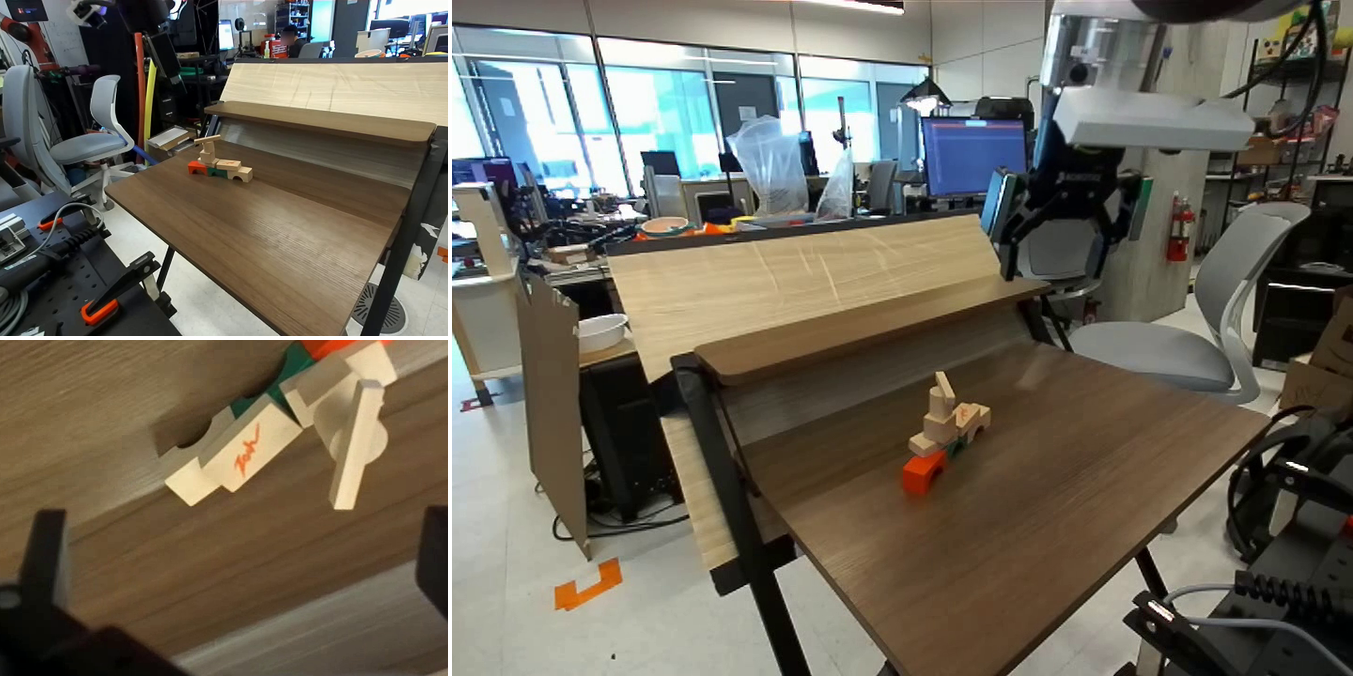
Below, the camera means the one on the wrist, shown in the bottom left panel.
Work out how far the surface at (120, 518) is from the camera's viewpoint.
~47.4 centimeters
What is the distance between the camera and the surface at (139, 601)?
~52.7 centimeters
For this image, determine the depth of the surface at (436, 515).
~16.2 centimeters
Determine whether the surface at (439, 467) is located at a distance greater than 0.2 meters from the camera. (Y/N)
Y
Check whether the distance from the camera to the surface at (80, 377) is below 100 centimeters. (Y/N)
Y
